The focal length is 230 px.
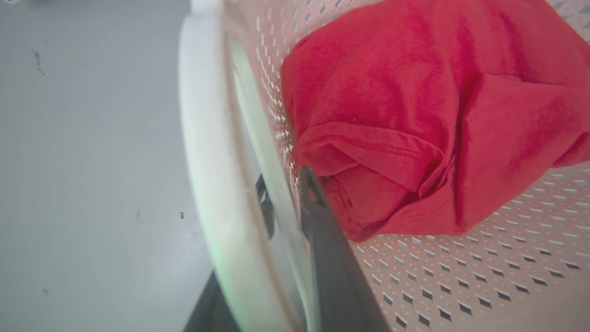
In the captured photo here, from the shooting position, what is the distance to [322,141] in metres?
0.202

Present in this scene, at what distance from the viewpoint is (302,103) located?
21.6cm

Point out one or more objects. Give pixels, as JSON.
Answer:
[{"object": "white handle", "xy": [203, 138]}]
